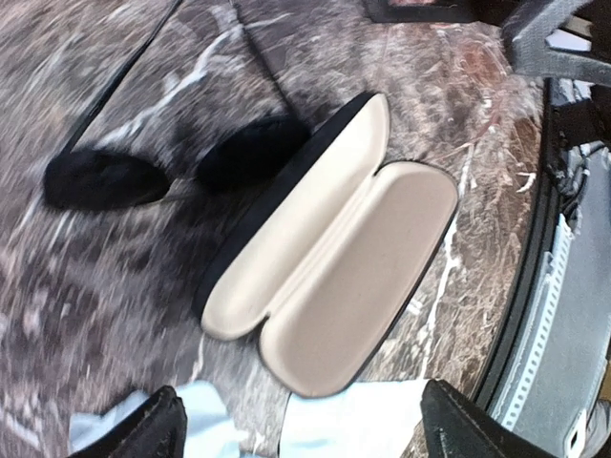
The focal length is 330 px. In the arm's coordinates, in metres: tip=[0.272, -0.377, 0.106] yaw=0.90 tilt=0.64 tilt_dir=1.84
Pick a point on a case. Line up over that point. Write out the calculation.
Case: at (334, 277)
Going straight down, the gripper lands at: (239, 340)
Gap right in the picture: about 0.054 m
Gap up in the picture: about 0.035 m
Picture right, in the arm's axes = (cos(yaw), sin(yaw)) = (cos(0.90), sin(0.90)) = (0.622, 0.783)
Picture up, in the arm's axes = (-sin(yaw), cos(yaw)) = (-0.783, 0.622)
Move = gap right * picture right + gap up * picture up = 0.054 * (0.622, 0.783) + 0.035 * (-0.783, 0.622) = (0.006, 0.064) m
New position = tip + move = (0.272, -0.377) + (0.006, 0.064) = (0.278, -0.313) m
Length of the move = sqrt(0.006^2 + 0.064^2) = 0.064 m
Lined up before moving (within 0.02 m)? 0.064 >= 0.02, so no
